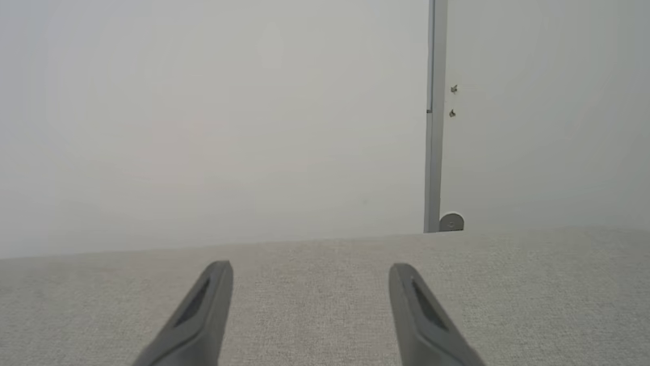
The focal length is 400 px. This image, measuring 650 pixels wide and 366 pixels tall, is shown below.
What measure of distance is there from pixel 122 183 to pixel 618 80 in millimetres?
817

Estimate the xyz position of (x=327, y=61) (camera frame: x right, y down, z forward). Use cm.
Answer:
(0.2, -17.3, 57.6)

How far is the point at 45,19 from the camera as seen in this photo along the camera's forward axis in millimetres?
554

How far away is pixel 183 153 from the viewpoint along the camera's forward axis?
0.644 meters

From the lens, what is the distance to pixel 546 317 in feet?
1.001

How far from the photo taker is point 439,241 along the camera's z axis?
0.425 m

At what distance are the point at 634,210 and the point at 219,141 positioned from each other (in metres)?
0.743

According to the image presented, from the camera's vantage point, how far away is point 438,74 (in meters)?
0.618

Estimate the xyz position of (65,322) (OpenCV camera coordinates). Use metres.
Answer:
(-0.230, 0.124, 0.331)

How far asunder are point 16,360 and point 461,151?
25.67 inches

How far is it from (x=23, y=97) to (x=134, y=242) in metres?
0.295

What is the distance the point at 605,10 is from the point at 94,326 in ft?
2.481

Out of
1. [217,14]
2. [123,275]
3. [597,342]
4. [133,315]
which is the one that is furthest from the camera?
[217,14]

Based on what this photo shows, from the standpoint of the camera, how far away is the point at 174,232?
69.7 cm

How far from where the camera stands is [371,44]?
1.850 ft

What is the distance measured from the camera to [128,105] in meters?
0.612

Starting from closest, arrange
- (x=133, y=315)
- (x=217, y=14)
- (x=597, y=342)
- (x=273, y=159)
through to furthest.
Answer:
(x=597, y=342) < (x=133, y=315) < (x=217, y=14) < (x=273, y=159)

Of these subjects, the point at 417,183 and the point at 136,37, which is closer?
the point at 136,37

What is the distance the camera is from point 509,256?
1.281 ft

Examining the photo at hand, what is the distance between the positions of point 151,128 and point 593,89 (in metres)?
0.700

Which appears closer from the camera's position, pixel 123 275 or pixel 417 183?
pixel 123 275

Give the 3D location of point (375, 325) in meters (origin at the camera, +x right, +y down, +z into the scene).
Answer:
(0.038, 0.109, 0.301)
